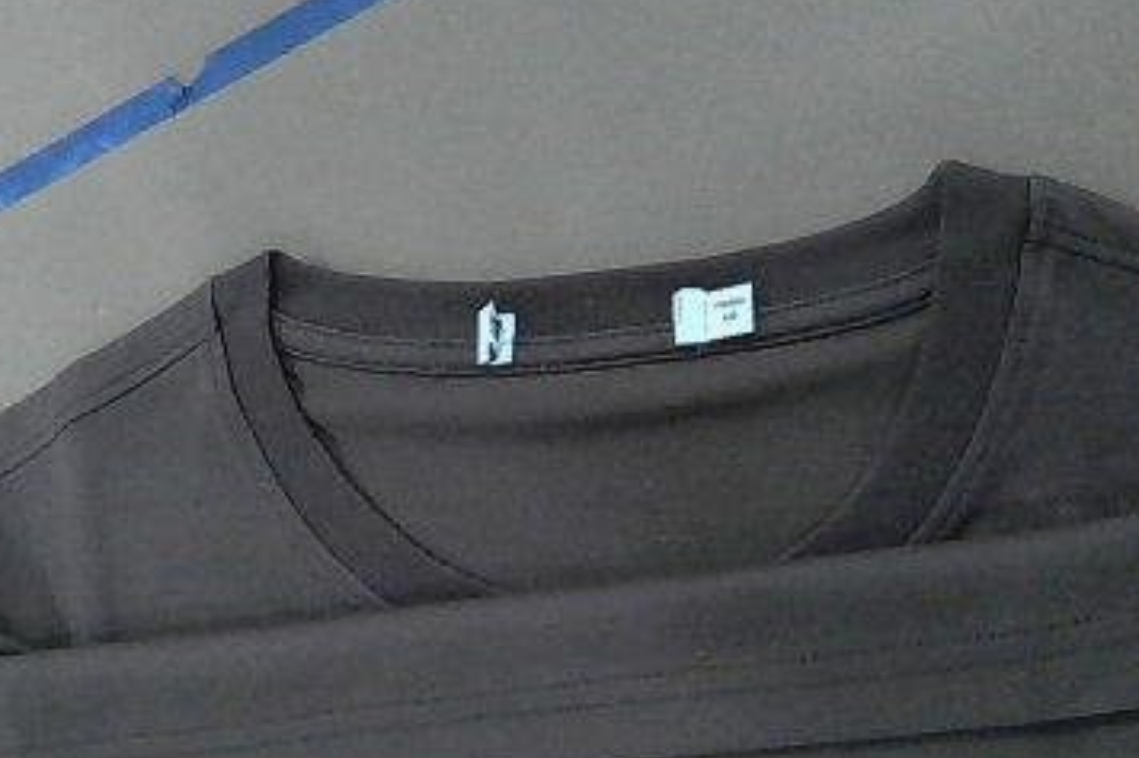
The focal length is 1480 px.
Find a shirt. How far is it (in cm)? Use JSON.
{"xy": [798, 746], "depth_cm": 33.3}
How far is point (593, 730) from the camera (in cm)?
34.7
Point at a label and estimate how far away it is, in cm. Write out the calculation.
Position in the image: (705, 315)
Edges: (673, 318), (749, 310)
Size in pixels = √((749 − 673)² + (318 − 310)²) = 76 px
Actual size ≈ 1.7 cm
Depth = focal length × actual size ÷ size in pixels = 1480 × 1.7 ÷ 76 = 33.1 cm
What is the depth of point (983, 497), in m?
0.318
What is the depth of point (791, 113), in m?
0.341
